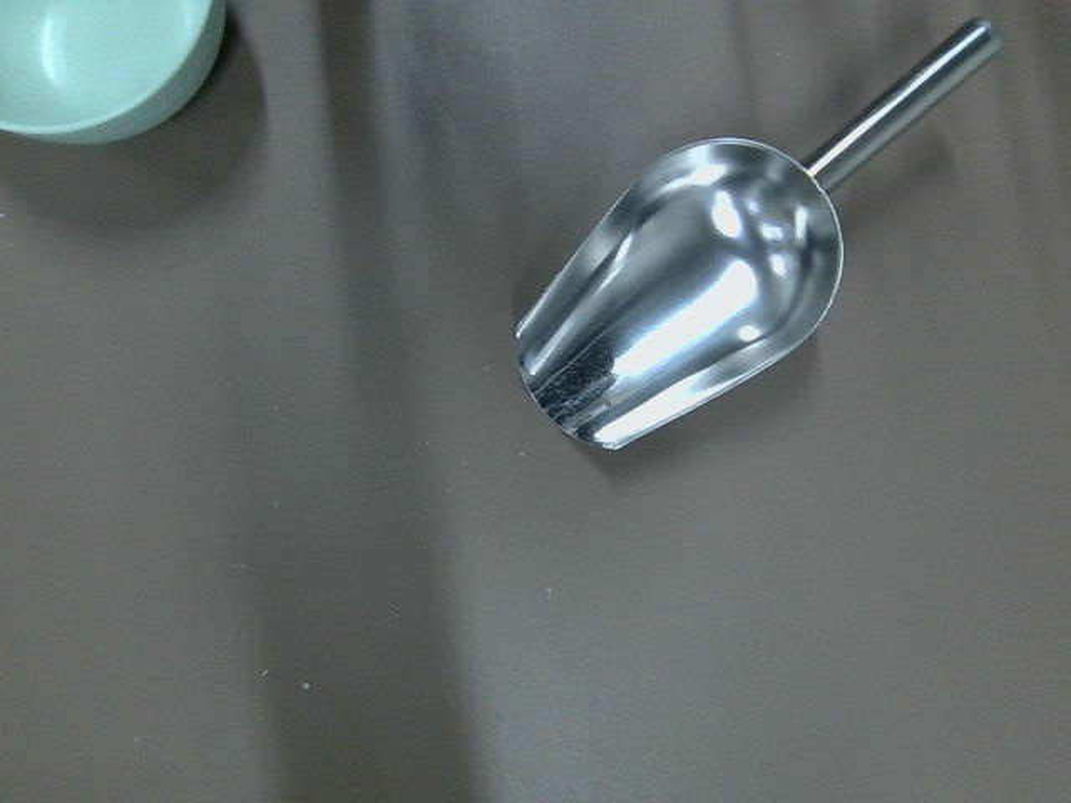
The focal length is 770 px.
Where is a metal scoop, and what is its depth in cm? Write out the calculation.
Position in the image: (708, 271)
Opposite edges: (693, 144), (836, 287)
Apparent span = sqrt((836 - 693)^2 + (287 - 144)^2) = 202 px
True span ≈ 8.3 cm
Depth = focal length * true span / apparent span = 770 * 8.3 / 202 = 31.6 cm
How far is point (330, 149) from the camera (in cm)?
36.1
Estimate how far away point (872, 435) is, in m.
0.35
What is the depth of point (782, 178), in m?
0.32
